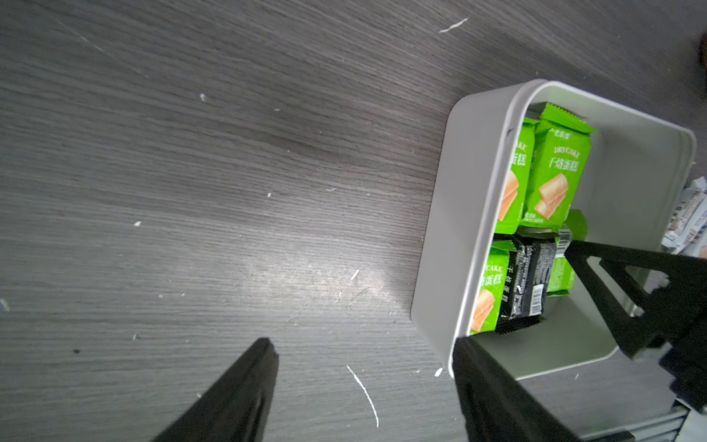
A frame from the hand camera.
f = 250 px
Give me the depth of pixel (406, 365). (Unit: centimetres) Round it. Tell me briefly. 22 centimeters from the camera.
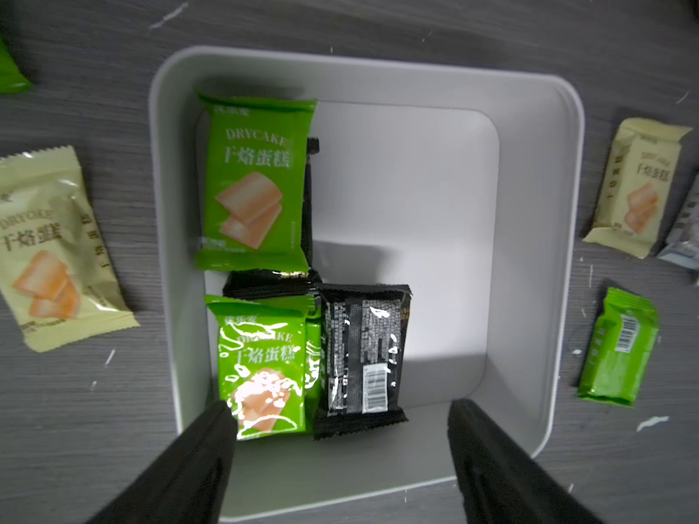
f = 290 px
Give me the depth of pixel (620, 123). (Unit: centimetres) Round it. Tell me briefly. 21 centimeters from the camera.
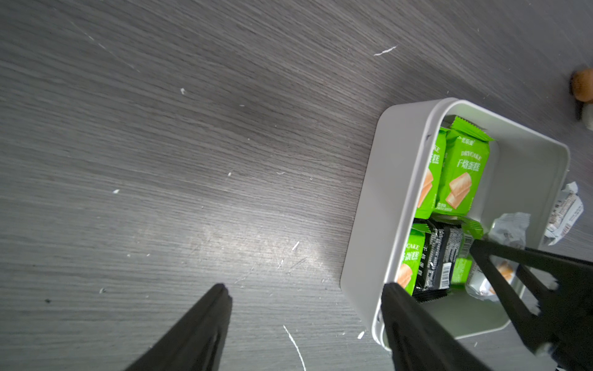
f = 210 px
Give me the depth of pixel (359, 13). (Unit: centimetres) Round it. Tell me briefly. 16 centimeters from the camera.
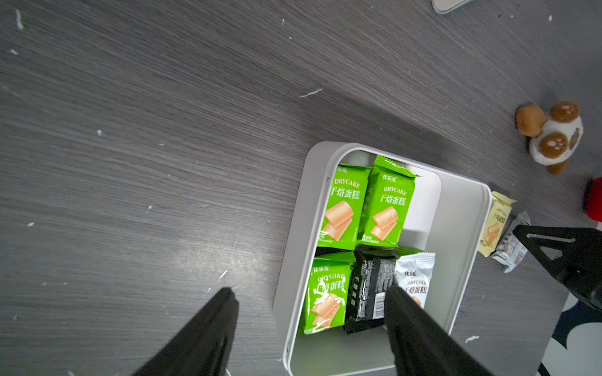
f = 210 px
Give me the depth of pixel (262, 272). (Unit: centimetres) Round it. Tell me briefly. 20 centimeters from the camera.
